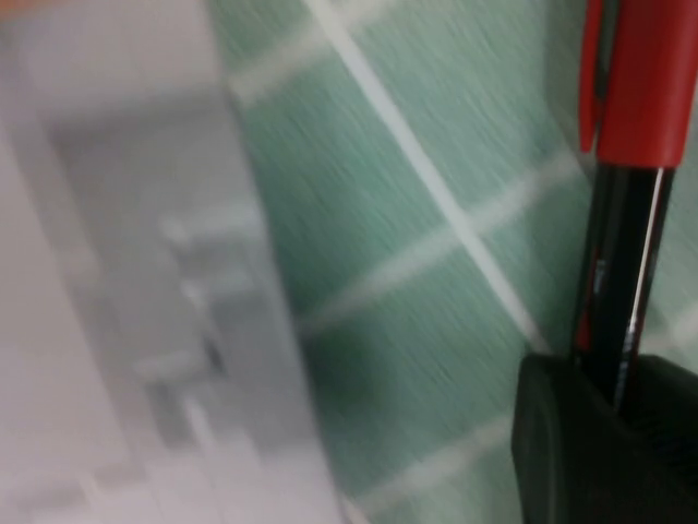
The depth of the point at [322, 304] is 11.5 cm.
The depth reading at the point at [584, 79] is 10.1 cm.
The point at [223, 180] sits 9.0 cm from the camera.
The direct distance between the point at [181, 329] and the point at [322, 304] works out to 2.7 cm.
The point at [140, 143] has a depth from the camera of 8.7 cm.
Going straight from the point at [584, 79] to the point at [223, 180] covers 5.6 cm.
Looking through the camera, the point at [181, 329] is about 9.7 cm away.
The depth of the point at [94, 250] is 9.2 cm.
